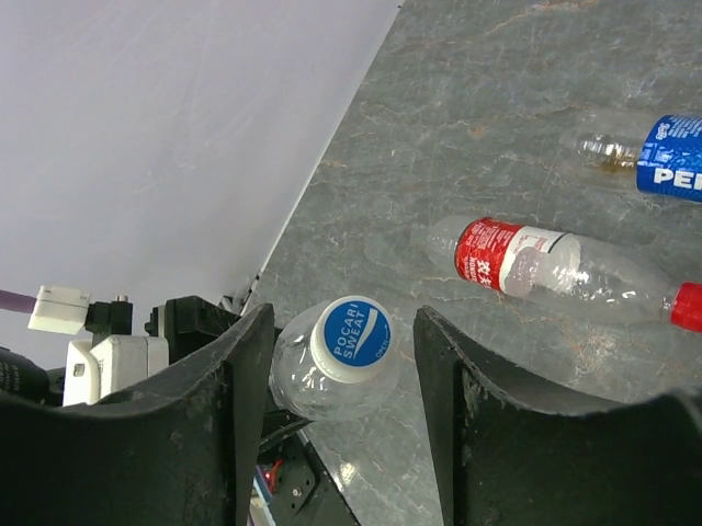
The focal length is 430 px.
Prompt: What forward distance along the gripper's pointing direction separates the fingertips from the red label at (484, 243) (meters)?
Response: About 0.169 meters

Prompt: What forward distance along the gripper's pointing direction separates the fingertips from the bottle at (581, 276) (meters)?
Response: About 0.114 meters

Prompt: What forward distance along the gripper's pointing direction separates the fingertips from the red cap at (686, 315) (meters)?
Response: About 0.066 meters

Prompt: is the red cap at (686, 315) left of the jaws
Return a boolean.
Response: False

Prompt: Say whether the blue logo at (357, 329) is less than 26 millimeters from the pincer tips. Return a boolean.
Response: True

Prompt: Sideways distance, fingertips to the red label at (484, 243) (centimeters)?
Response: Right by 12.2 centimeters

